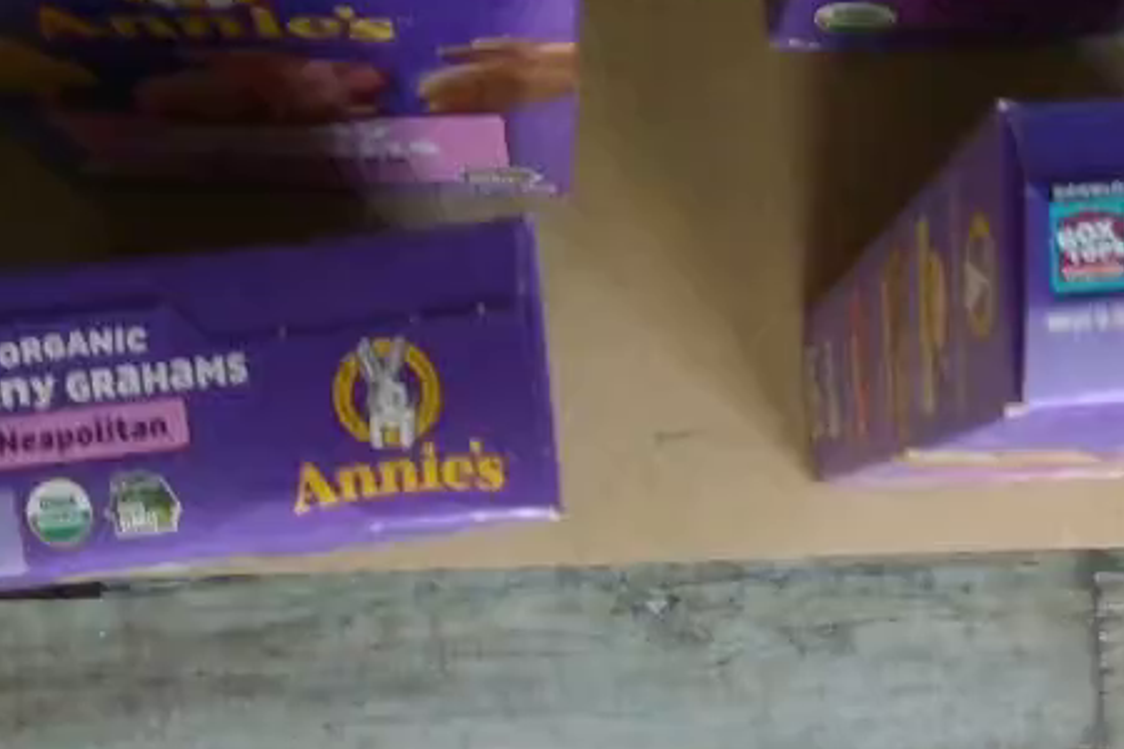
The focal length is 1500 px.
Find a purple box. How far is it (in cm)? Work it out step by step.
Location: (6, 433)
Endpoints: (87, 271), (117, 572)
Size in the image = sqrt((117 - 87)**2 + (572 - 271)**2) = 302 px
Actual size ~ 4.4 cm
Distance = focal length * actual size / size in the image = 1500 * 4.4 / 302 = 21.9 cm
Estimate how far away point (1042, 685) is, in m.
0.48
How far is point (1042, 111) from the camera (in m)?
0.22
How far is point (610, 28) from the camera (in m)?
0.42
